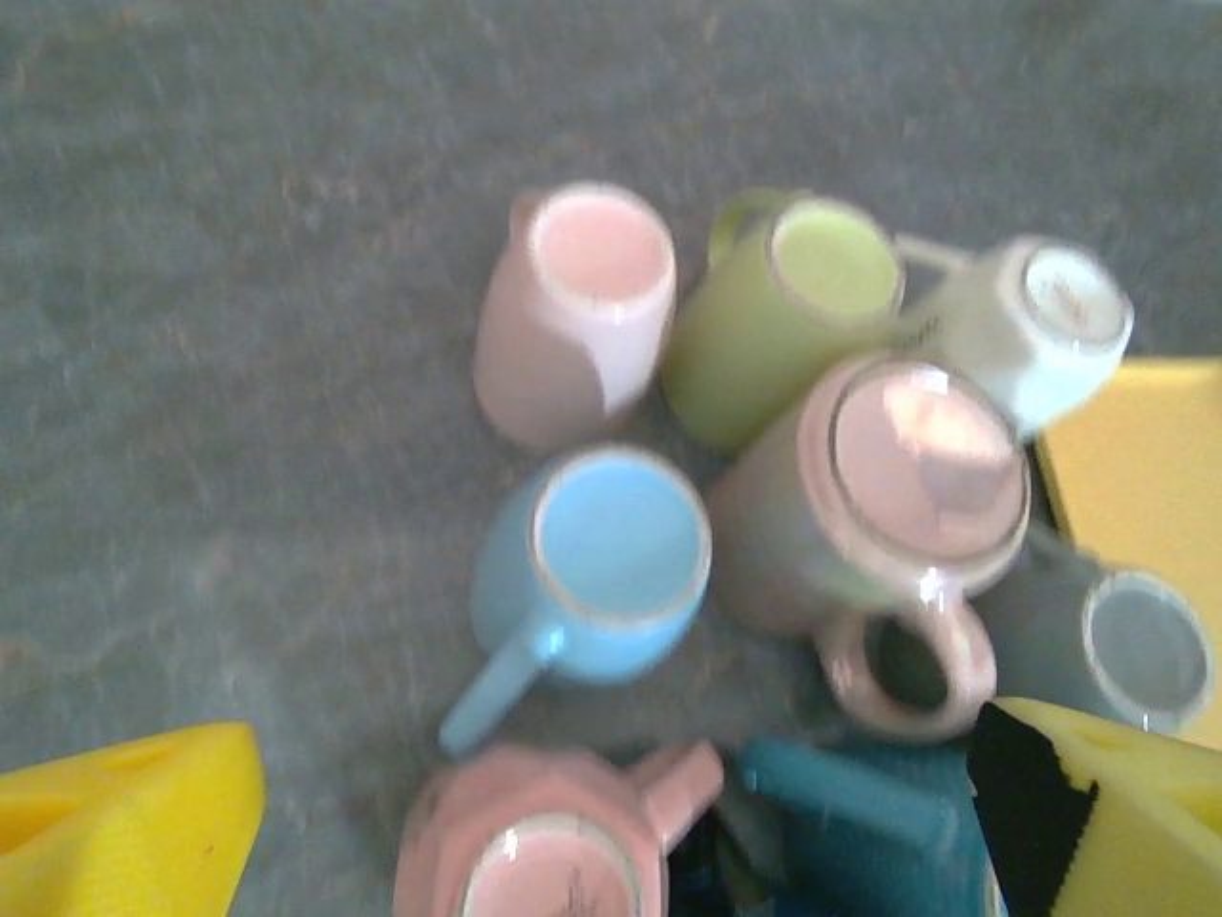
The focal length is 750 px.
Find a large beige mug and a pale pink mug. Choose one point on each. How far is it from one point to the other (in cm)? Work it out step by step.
Large beige mug: pixel (888, 488), depth: about 23.8 cm
Pale pink mug: pixel (569, 316), depth: about 25.8 cm
Offset in the image plane: about 11.8 cm
Depth offset = 25.8 - 23.8 = 2.0 cm
Total distance = sqrt(offset in the image plane^2 + depth offset^2) = sqrt(11.8^2 + 2.0^2) = 12.0 cm
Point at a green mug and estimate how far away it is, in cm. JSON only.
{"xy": [774, 316], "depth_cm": 28.1}
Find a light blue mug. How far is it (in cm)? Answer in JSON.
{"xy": [592, 564], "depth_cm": 22.3}
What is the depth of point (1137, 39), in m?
0.546
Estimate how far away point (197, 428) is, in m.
0.316
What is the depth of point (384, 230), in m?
0.367
